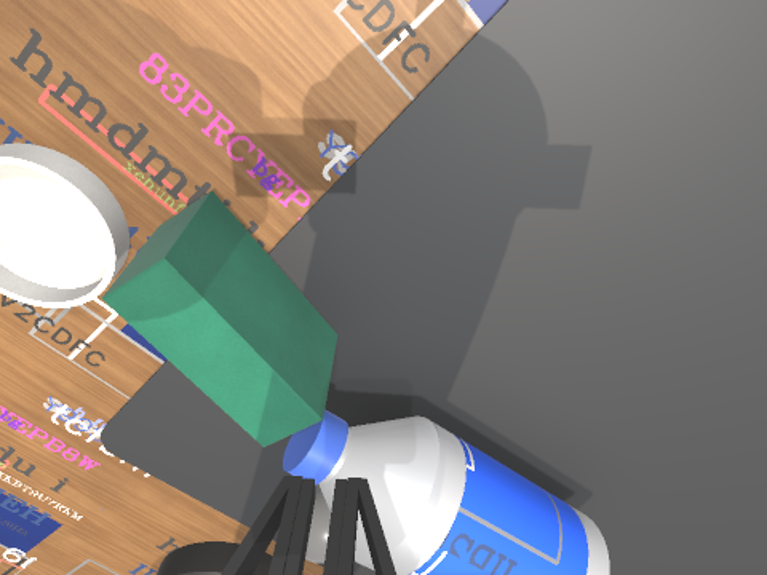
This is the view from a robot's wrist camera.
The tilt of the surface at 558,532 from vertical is 14°.
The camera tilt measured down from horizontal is 57°.
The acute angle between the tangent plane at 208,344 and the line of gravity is 90°.
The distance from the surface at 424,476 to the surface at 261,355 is 3 inches.
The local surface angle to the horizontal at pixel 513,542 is 52°.
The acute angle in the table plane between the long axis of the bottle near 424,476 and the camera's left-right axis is 38°.
